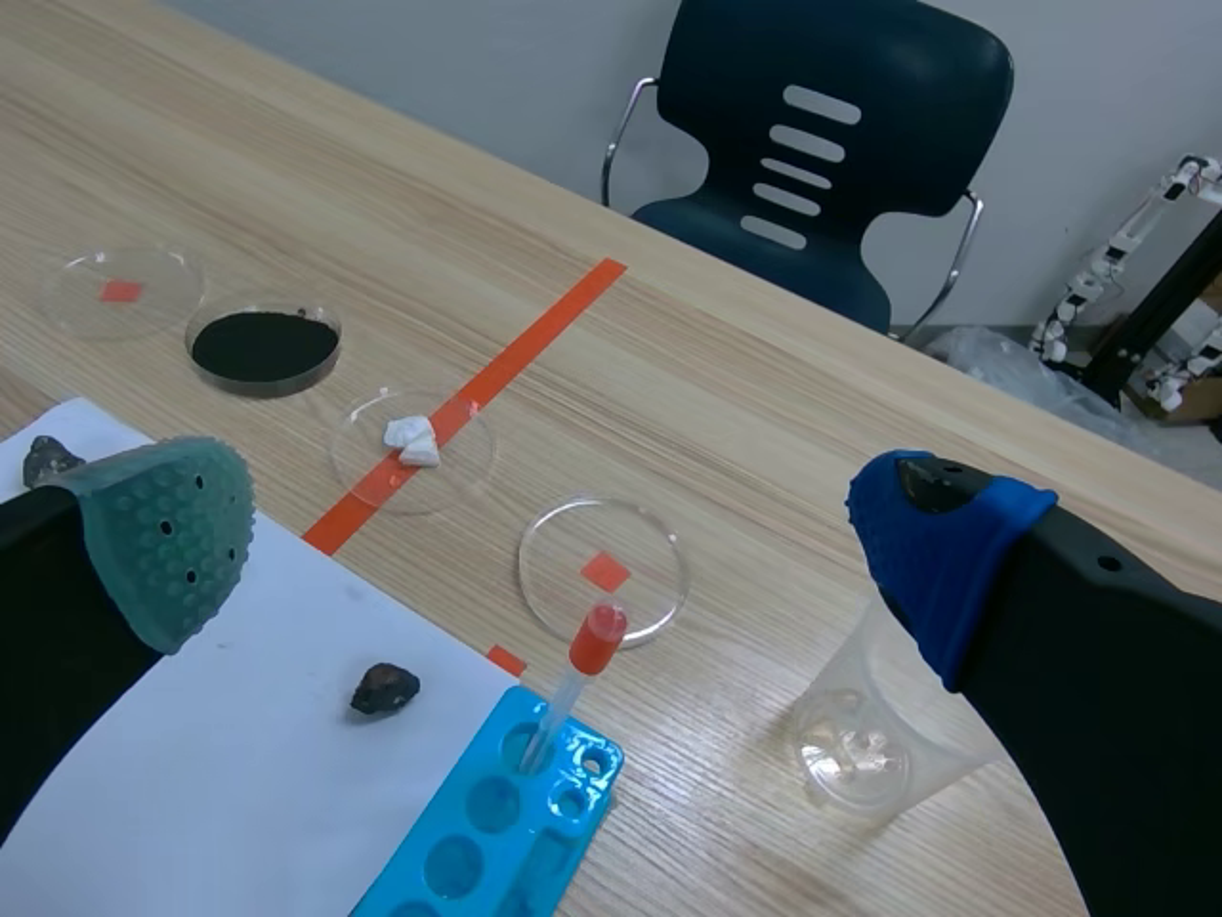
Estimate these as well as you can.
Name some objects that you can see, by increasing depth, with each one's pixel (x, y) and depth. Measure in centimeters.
1. test tube with red cap: [598, 637], 20.7 cm
2. blue test tube rack: [495, 839], 24.2 cm
3. clear plastic cup: [879, 734], 29.0 cm
4. white paper sheet: [235, 778], 30.4 cm
5. dark rock: [384, 688], 31.9 cm
6. dark rock: [48, 457], 36.2 cm
7. clear petri dish: [579, 553], 40.6 cm
8. white crumpled tissue: [415, 436], 42.0 cm
9. clear petri dish: [358, 451], 42.2 cm
10. petri dish with black powder: [247, 344], 45.3 cm
11. clear petri dish: [117, 293], 46.7 cm
12. dark plastic chair: [816, 121], 102.6 cm
13. clear plastic bag: [991, 358], 169.5 cm

